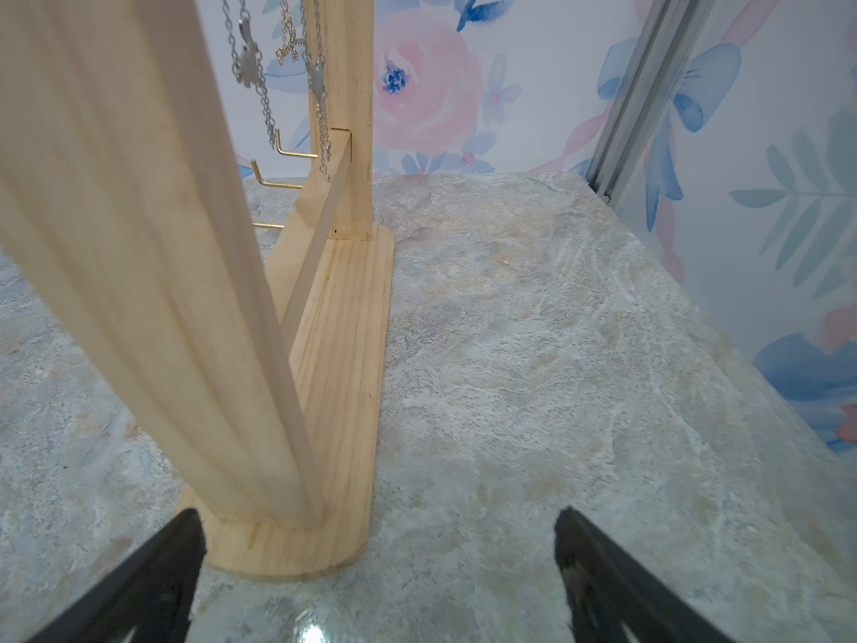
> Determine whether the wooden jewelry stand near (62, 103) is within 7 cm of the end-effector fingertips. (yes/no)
no
